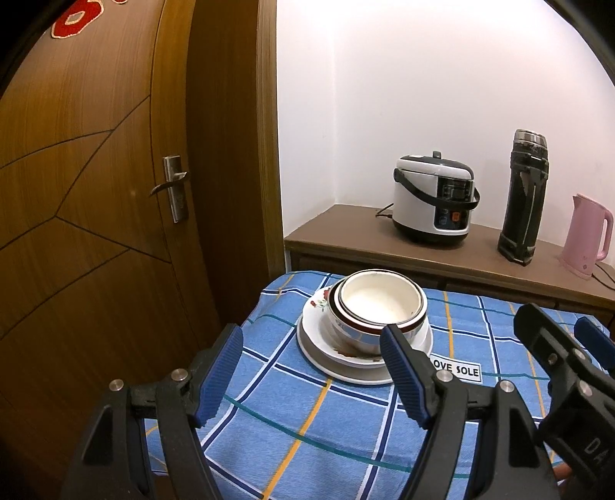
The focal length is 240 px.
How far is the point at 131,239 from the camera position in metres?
0.38

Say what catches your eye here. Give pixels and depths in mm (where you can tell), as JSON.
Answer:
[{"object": "wooden door", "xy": [96, 192]}, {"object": "flowered plate", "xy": [315, 304], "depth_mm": 347}, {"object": "red-rimmed bowl", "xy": [353, 334], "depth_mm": 245}, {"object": "blue checked tablecloth", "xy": [268, 403], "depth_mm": 232}, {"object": "white bowl", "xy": [378, 304], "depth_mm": 303}, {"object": "larger white plate", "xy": [338, 369], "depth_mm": 266}]

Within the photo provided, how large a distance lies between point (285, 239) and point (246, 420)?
41.4 centimetres

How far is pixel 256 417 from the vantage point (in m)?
0.21

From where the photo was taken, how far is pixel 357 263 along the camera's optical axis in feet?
1.68

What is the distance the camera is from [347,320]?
251 millimetres

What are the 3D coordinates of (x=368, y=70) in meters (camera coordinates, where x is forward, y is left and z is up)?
(0.605, -0.204, 0.683)

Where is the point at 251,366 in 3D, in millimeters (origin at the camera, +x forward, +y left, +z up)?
(282, 76, -132)

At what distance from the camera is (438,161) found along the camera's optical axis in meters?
0.42

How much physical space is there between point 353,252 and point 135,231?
0.47m

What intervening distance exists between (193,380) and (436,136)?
0.87 m

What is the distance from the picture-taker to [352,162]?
0.79 meters

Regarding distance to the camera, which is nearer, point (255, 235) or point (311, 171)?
point (255, 235)

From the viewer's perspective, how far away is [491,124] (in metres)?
0.52

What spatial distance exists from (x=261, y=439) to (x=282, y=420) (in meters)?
0.03

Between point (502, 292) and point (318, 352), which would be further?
point (502, 292)

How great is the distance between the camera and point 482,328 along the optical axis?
313 millimetres

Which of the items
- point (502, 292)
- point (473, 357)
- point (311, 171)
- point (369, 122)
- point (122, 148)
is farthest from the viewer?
point (369, 122)
